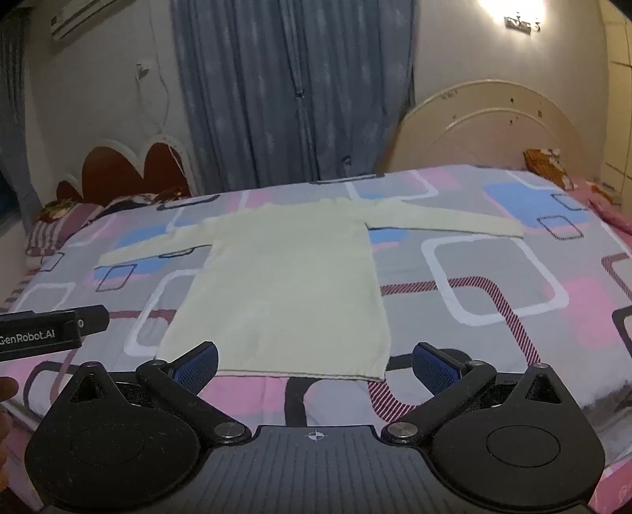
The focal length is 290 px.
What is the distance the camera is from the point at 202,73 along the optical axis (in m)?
1.328

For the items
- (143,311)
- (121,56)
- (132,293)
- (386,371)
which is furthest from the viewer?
(121,56)

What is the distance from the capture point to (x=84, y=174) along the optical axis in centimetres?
168.9

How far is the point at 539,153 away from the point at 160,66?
8.580 feet

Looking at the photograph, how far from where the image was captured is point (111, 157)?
1644 mm

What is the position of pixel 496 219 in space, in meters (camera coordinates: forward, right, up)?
(0.600, 0.437, 0.129)

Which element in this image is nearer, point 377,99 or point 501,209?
point 501,209

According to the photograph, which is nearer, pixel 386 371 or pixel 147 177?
pixel 386 371

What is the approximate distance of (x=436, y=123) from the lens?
152.8 cm

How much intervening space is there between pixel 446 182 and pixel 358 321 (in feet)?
1.951

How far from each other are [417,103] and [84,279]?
1.898m

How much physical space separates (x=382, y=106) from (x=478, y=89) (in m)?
0.679

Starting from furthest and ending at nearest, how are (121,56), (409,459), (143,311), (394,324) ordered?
(121,56) > (143,311) > (394,324) > (409,459)

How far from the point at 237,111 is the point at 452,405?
1795 millimetres

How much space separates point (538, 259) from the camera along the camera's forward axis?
465mm

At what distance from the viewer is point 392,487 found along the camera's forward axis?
4.1 centimetres

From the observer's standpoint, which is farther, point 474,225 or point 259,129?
point 259,129

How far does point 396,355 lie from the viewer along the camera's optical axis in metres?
0.386

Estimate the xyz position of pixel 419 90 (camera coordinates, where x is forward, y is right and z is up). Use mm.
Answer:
(1431, 628, 1091)

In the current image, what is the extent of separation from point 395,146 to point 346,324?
1.496 meters

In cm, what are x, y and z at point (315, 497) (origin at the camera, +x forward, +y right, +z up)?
(4.0, 0.0, -3.9)

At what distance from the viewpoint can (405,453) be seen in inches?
1.96

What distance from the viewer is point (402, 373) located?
356 mm
